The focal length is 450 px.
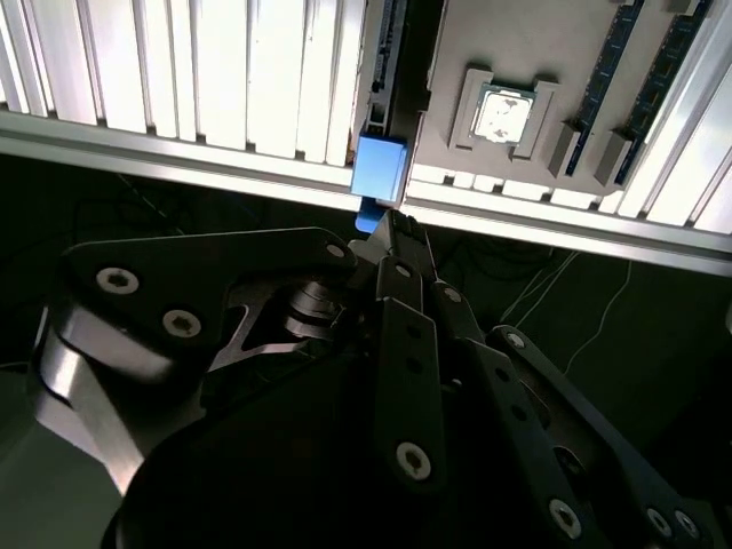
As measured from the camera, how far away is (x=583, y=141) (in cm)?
30.1

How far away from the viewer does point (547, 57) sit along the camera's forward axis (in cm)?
29.7

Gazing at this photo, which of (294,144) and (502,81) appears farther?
(294,144)

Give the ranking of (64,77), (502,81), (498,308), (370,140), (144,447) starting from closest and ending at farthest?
(144,447), (370,140), (502,81), (64,77), (498,308)

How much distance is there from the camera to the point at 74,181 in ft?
4.24

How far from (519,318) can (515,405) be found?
145.7 cm

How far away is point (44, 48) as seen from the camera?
1.068 feet

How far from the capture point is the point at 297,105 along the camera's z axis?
335 millimetres

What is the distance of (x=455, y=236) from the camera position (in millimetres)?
1306

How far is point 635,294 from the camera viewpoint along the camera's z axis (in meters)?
1.39

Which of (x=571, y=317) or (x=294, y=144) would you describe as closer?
(x=294, y=144)

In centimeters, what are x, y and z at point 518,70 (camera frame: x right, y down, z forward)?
(10.3, -13.6, 30.2)

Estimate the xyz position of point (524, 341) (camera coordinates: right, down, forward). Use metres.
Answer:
(0.043, 0.019, 0.122)

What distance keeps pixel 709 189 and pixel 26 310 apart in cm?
188.5

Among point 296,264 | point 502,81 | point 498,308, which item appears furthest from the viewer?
point 498,308

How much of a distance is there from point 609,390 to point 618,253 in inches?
58.15

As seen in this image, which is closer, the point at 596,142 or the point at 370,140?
the point at 370,140

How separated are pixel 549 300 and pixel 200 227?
109.4 cm

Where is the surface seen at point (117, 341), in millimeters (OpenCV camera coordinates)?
(-38, 11, 68)

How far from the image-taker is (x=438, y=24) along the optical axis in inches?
6.47

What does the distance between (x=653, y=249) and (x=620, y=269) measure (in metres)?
1.11

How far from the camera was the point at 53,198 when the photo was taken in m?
1.33

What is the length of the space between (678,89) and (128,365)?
1.236 ft
